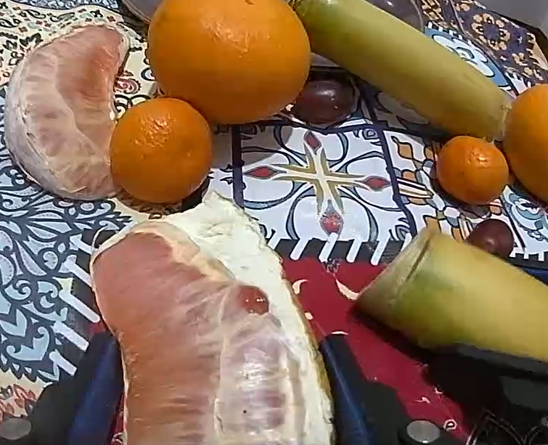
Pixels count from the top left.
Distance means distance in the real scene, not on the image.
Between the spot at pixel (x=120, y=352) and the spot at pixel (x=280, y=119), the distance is 13 cm.
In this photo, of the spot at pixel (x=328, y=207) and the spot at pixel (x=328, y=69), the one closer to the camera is the spot at pixel (x=328, y=207).
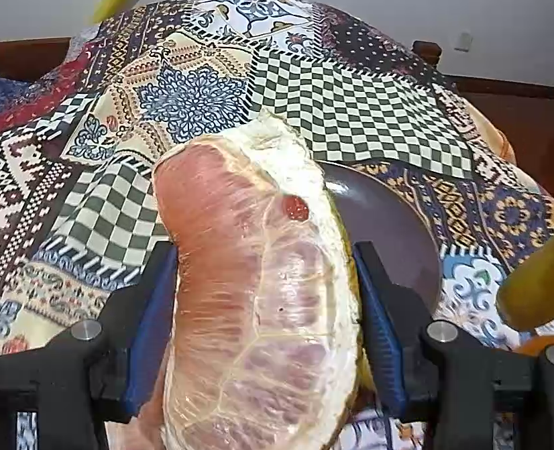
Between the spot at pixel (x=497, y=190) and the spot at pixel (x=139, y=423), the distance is 38 cm.
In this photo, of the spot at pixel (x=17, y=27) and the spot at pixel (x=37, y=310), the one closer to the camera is the spot at pixel (x=37, y=310).
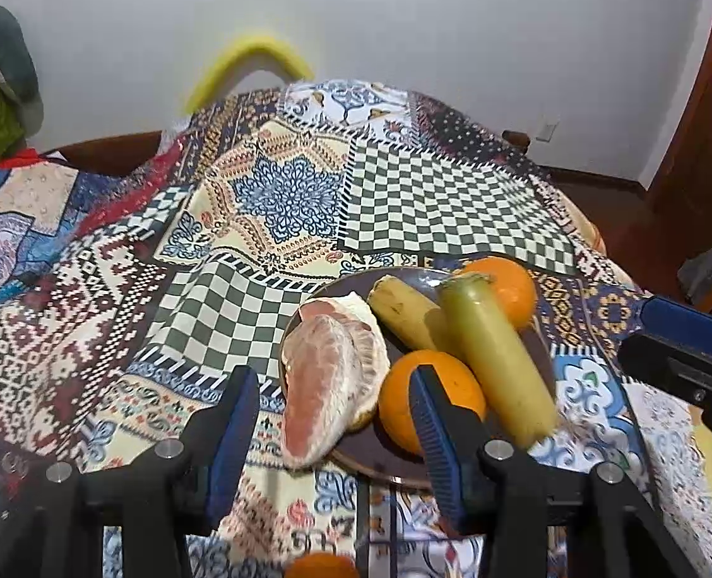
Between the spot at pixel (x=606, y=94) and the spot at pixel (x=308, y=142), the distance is 172 cm.
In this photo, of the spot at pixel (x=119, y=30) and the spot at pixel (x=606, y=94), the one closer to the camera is the spot at pixel (x=119, y=30).
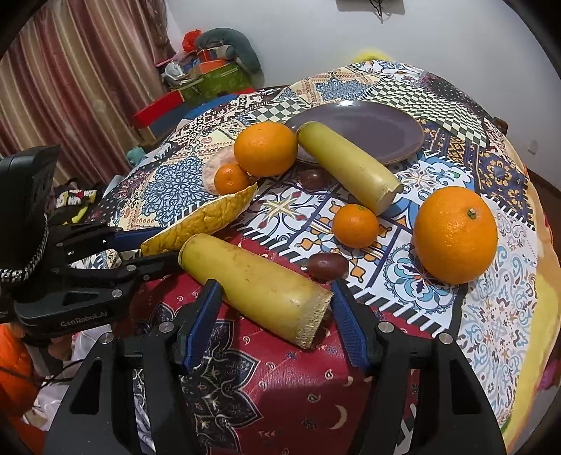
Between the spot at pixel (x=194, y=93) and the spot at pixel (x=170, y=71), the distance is 42 cm.
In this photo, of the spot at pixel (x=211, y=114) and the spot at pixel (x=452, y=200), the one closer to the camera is the spot at pixel (x=452, y=200).
